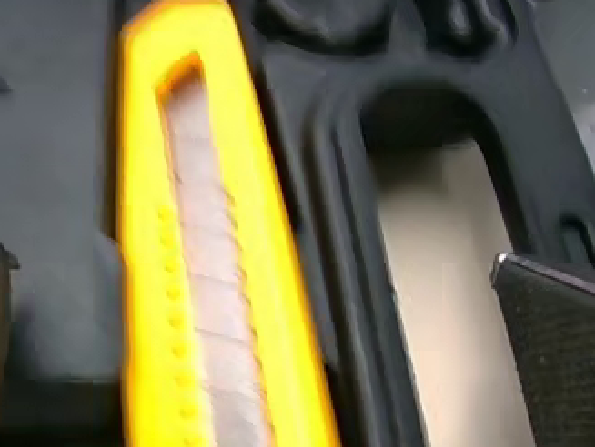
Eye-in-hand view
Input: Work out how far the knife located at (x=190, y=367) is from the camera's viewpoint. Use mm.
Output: 99
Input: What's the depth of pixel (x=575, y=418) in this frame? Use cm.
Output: 8.6
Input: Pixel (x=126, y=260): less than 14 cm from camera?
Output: Yep
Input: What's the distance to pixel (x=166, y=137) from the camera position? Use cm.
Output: 12.1
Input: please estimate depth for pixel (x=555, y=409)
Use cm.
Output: 9.1
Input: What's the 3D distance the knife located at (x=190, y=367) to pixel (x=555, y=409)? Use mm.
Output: 48
